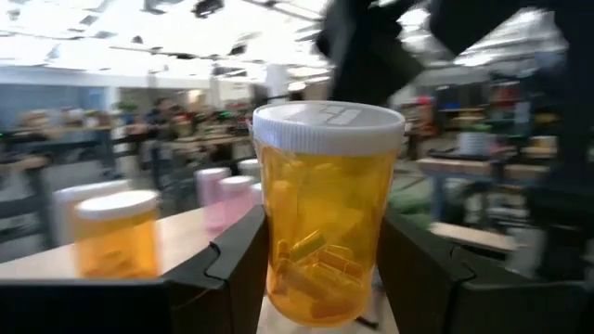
> Looking at this photo, what's the depth of the surface at <324, 313>? Reply in plain English.
The range from the camera to the surface at <324, 313> is 0.09m.
> what's the real distance the surface at <324, 313> to the surface at <56, 260>
Reply in plain English.
Measured in 3D, the distance from the surface at <324, 313> to the surface at <56, 260> is 0.28m.
> whats closer to the camera the surface at <331, 188> or the surface at <56, 260>
Reply in plain English.
Between the surface at <331, 188> and the surface at <56, 260>, the lens is nearest to the surface at <331, 188>.
> Tell me which of the surface at <108, 116> and the surface at <258, 46> is more distant from the lens. Reply in plain English.
Of the surface at <108, 116> and the surface at <258, 46>, the more distant from the viewpoint is the surface at <258, 46>.
> Is the separation between the surface at <36, 121> and the camera under 2m? True or false?
false
> What is the distance between the camera and the surface at <229, 99>? Reply in plain English.
The surface at <229, 99> has a depth from the camera of 4.57m.
